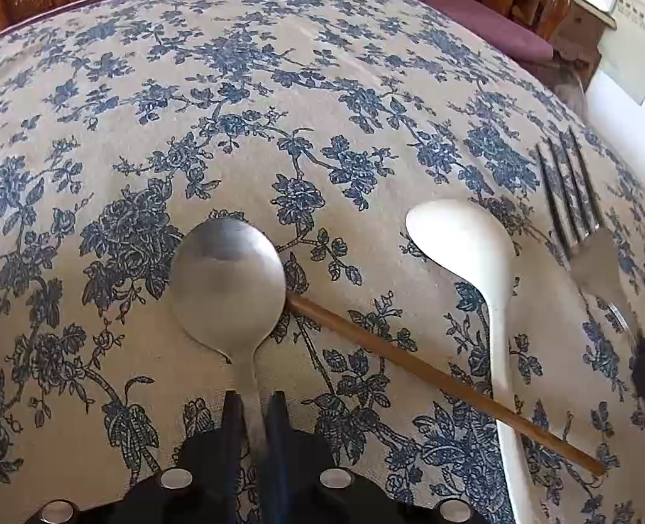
1. Between the spot at pixel (338,46) and the spot at pixel (100,160), which is further from where the shot was taken? Reply in plain English.
My answer is the spot at pixel (338,46).
2. Between the spot at pixel (68,207) and the spot at pixel (422,468), which is further from where the shot was taken? Reply in plain English.
My answer is the spot at pixel (68,207).
3. The spot at pixel (24,276) is how far from the camera? Reply in plain English.
I'd estimate 13.7 centimetres.
4. How far away does the spot at pixel (336,411) sit from the point where this was shot? Reply in plain English.
About 12.8 centimetres.
5. Distance of the spot at pixel (63,319) from the lens? Reply in plain English.
Roughly 12.9 centimetres.
